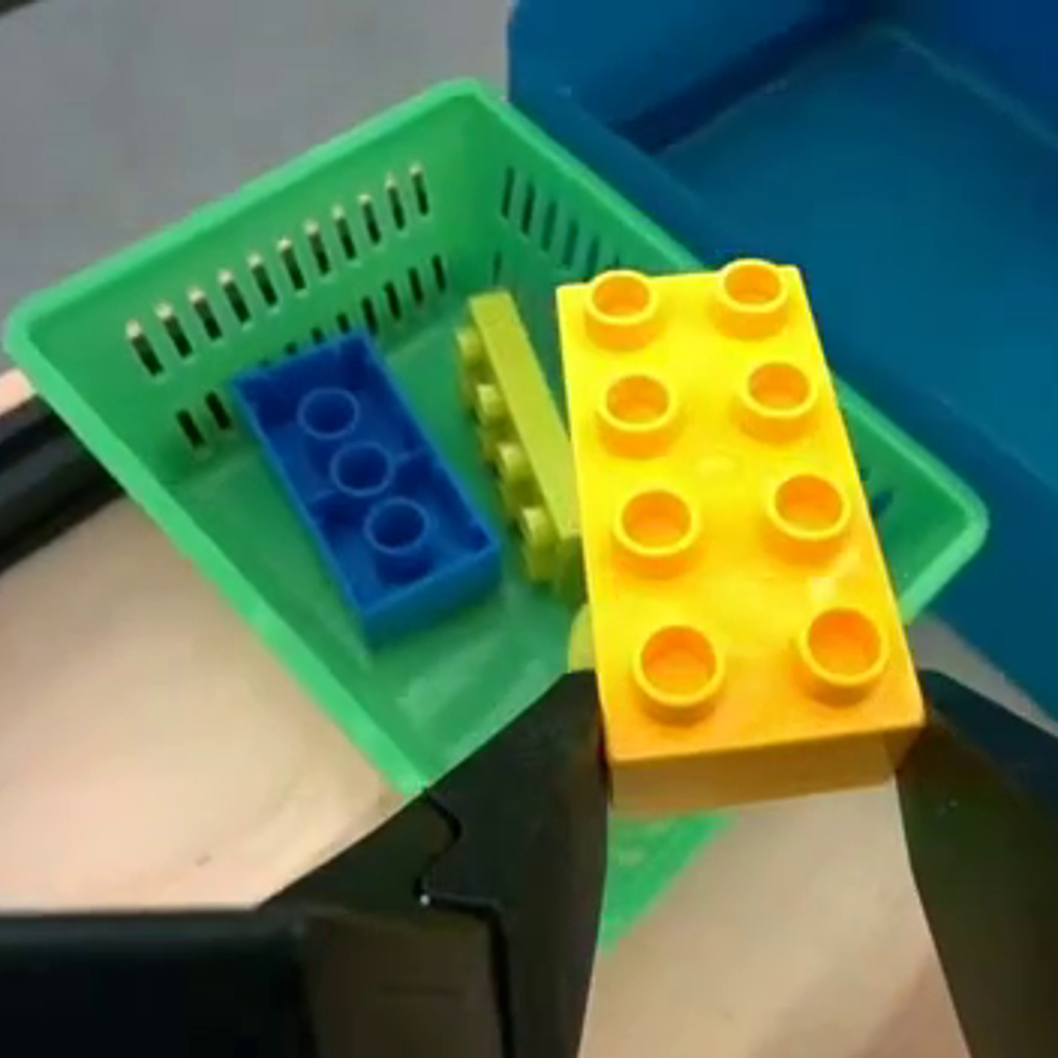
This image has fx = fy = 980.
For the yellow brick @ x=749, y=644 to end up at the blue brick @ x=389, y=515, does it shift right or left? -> left
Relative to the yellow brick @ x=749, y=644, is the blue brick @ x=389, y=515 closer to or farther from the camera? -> farther
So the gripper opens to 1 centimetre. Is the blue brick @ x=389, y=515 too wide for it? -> yes
